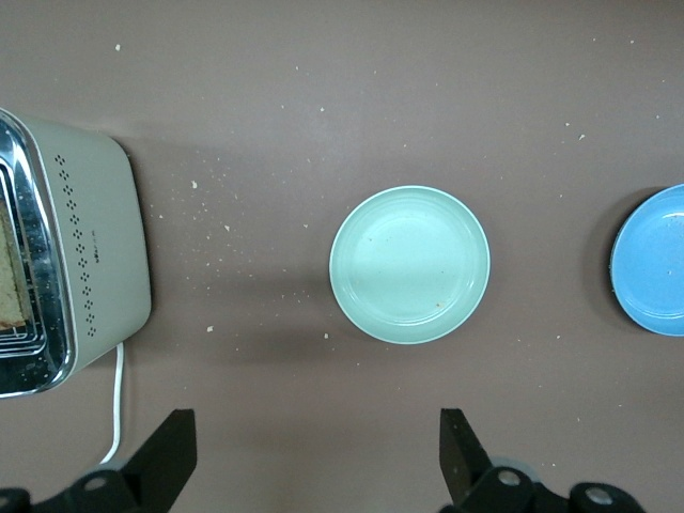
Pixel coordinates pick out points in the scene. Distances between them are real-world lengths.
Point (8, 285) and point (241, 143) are 0.277 meters apart.
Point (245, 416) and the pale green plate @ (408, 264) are 0.301 meters apart.
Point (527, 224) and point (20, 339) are 0.550 meters apart.
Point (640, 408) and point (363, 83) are 0.579 meters apart.
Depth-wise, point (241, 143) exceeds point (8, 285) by 0.173 meters.
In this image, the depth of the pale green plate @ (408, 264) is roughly 0.527 meters.
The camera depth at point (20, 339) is 0.346 meters.
